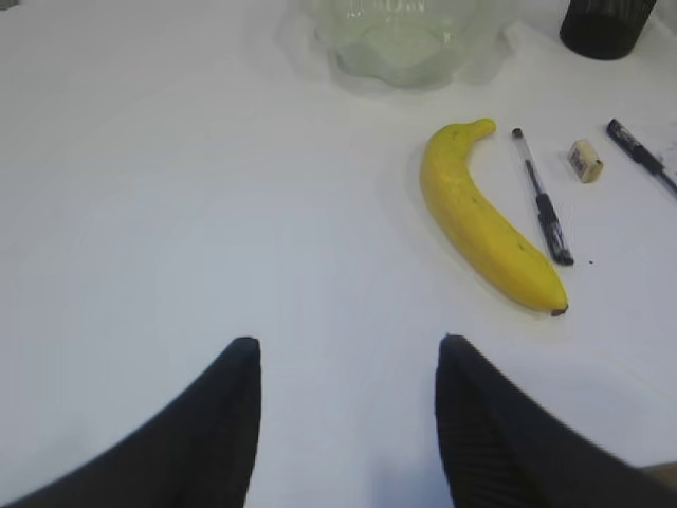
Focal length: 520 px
Camera-to-banana at (480,216) range? I need it in centimetres.
=> The banana at (480,216) appears at a camera distance of 38.5 centimeters.
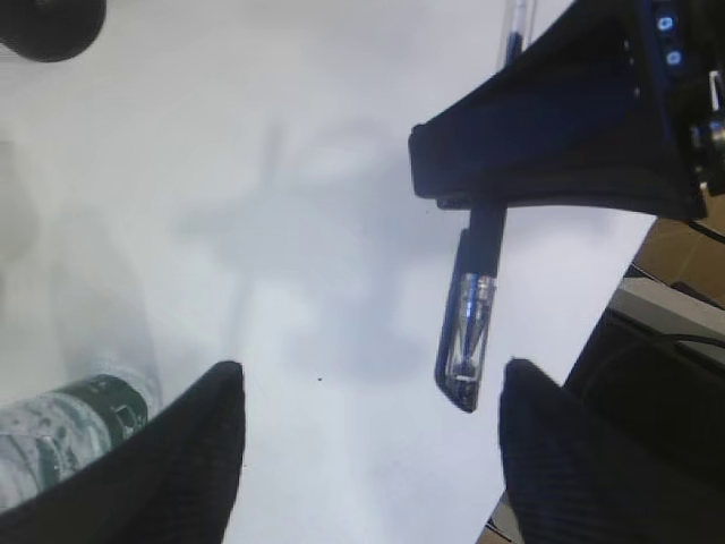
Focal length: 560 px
Camera-to-surface at (649,270) range? I need it in centimetres.
=> The surface at (649,270) appears at a camera distance of 100.4 centimeters.
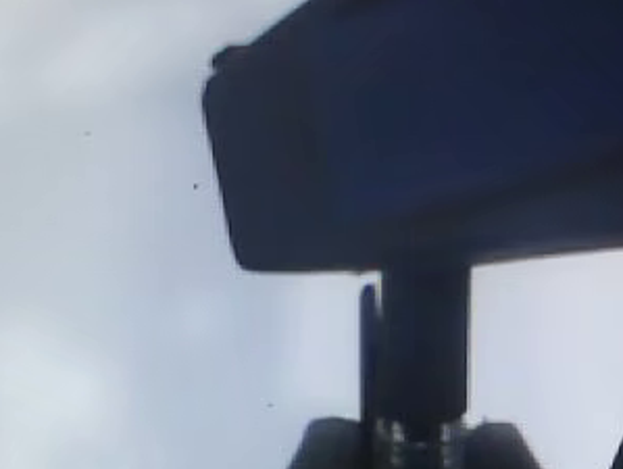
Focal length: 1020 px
Camera-to-pen at (419,386) range? I need it in centimetres.
=> The pen at (419,386) appears at a camera distance of 11.0 centimeters.
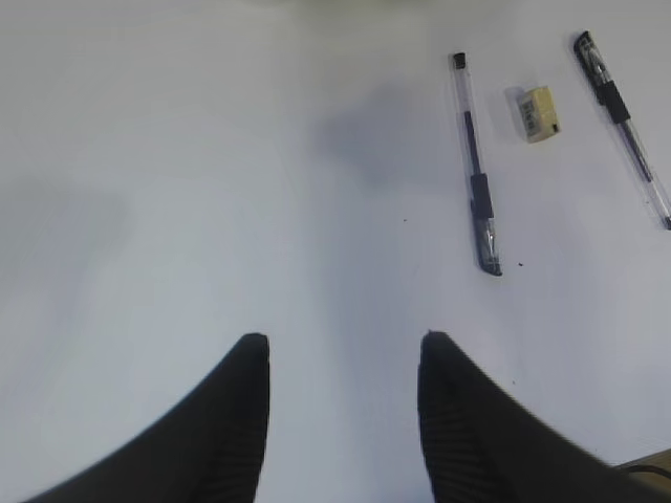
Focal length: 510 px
Camera-to-surface at (333,123) range? I need it in centimetres.
=> The surface at (333,123) appears at a camera distance of 33.6 centimeters.
